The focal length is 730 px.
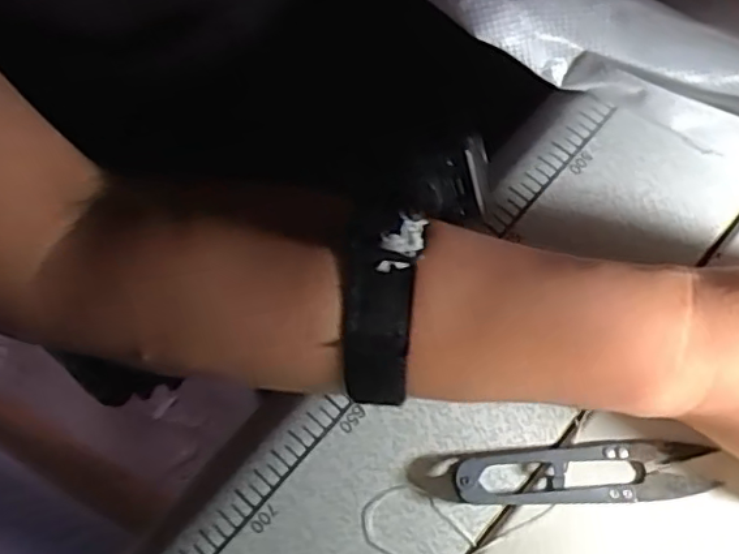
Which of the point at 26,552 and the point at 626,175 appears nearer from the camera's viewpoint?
the point at 626,175

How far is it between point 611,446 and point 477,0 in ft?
0.627

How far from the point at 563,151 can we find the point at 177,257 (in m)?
0.180

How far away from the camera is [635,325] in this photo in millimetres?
240

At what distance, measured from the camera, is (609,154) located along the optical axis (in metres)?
0.325

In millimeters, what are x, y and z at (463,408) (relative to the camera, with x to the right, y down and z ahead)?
(38, 54, 291)

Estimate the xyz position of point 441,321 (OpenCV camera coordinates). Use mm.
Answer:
(24, 15, 241)

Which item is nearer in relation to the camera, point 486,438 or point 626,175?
point 486,438

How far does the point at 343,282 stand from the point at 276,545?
0.366ft

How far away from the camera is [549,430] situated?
11.31 inches

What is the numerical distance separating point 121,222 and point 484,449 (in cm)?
16.1

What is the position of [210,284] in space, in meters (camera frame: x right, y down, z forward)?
(-0.052, 0.003, 0.244)

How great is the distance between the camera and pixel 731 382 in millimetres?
242

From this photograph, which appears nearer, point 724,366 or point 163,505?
point 724,366

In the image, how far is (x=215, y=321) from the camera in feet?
0.809

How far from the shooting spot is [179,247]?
250 millimetres

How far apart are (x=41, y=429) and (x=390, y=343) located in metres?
0.897

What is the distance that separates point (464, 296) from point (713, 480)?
0.423ft

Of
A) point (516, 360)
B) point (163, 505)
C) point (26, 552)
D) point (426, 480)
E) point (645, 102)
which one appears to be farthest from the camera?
point (163, 505)

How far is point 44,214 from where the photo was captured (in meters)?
0.249

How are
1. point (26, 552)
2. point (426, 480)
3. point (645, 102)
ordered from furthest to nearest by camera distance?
point (26, 552)
point (645, 102)
point (426, 480)

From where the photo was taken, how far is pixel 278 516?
0.931ft

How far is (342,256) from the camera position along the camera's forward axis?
0.248m
